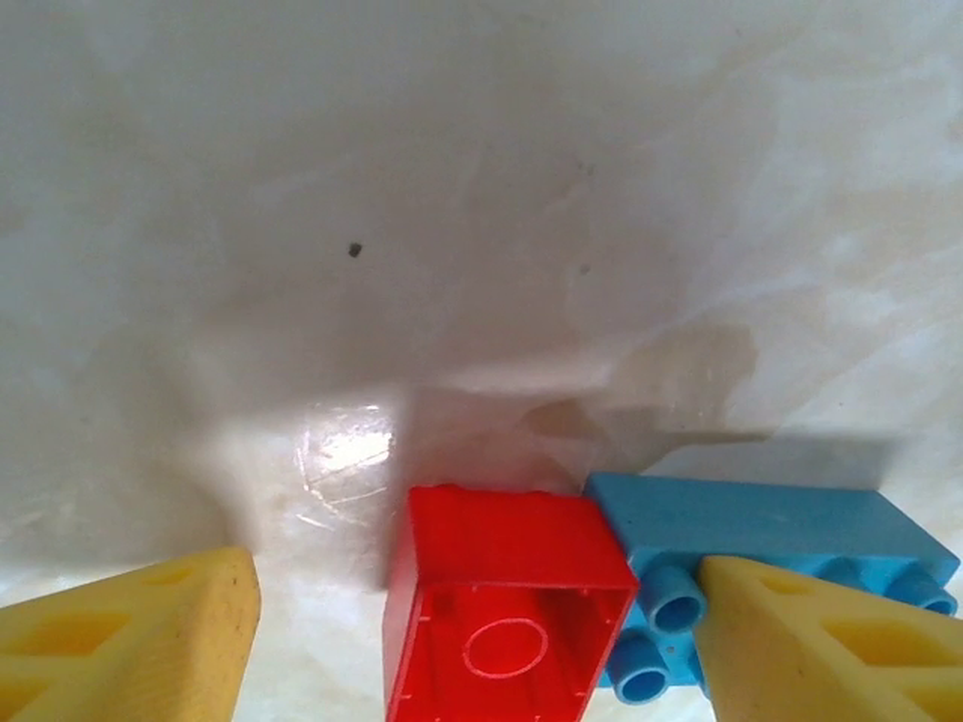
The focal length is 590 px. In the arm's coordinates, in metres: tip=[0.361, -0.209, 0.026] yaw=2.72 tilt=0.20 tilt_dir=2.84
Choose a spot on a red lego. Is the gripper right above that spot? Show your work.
Red lego: at (503, 602)
Spot straight below the gripper: (476, 582)
Gap right in the image ≈ 0.003 m
Gap up in the image ≈ 0.003 m
Image right, in the arm's axes = (cos(yaw), sin(yaw)) = (cos(2.72), sin(2.72)) = (-0.912, 0.409)
Image up, in the arm's axes = (-sin(yaw), cos(yaw)) = (-0.409, -0.912)
Move = gap right · image right + gap up · image up = 0.003 · (-0.912, 0.409) + 0.003 · (-0.409, -0.912) = (-0.004, -0.002) m
Goal = tip + move = (0.361, -0.209) + (-0.004, -0.002) = (0.357, -0.211) m
Distance to move = √((-0.004)² + (-0.002)²) = 0.004 m
Lined up (within 0.02 m)? 0.004 < 0.02, so yes
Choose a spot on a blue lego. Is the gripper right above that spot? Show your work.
Blue lego: at (769, 534)
Spot straight below the gripper: (476, 582)
Gap right in the image ≈ 0.050 m
Gap up in the image ≈ 0.004 m
Image right, in the arm's axes = (cos(yaw), sin(yaw)) = (cos(2.72), sin(2.72)) = (-0.912, 0.409)
Image up, in the arm's axes = (-sin(yaw), cos(yaw)) = (-0.409, -0.912)
Move = gap right · image right + gap up · image up = 0.050 · (-0.912, 0.409) + 0.004 · (-0.409, -0.912) = (-0.047, 0.017) m
Goal = tip + move = (0.361, -0.209) + (-0.047, 0.017) = (0.314, -0.192) m
Distance to move = √((-0.047)² + 0.017²) = 0.050 m
Lined up (within 0.02 m)? 0.050 ≥ 0.02, so no
